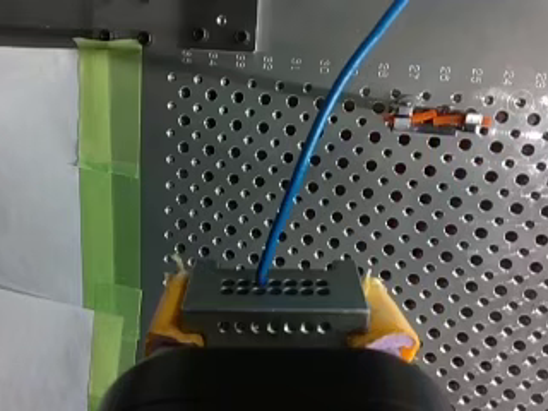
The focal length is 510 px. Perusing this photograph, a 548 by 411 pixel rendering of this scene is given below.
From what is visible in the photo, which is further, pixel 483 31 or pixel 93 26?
pixel 93 26

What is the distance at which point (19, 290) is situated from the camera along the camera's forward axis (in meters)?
0.44

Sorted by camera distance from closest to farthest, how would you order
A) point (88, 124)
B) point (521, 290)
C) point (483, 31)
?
point (483, 31) → point (521, 290) → point (88, 124)

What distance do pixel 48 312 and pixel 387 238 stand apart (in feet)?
0.96

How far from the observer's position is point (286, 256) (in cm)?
39.2

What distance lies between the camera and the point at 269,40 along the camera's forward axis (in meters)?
0.36

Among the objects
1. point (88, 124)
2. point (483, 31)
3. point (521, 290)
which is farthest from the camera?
point (88, 124)

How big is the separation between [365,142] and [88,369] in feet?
1.00

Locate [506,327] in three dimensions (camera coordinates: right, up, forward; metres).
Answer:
(0.169, -0.089, 0.376)

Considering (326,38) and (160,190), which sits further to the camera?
(160,190)

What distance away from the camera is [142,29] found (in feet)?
1.24

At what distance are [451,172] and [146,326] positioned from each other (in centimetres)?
26.9

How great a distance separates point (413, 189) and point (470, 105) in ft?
0.22

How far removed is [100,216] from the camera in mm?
414

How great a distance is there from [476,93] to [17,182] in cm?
35.6

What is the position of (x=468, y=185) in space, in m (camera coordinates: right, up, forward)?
(0.134, 0.014, 0.360)

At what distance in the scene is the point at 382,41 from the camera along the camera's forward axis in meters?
0.35

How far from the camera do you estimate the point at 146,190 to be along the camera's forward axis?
40.2 centimetres

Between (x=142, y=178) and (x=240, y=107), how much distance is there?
0.10 m

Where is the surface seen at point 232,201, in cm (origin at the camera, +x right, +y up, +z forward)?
(-3.2, 0.3, 39.6)

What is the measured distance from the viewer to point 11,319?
45.4cm

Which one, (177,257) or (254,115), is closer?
(254,115)

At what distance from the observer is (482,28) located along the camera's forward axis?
339mm
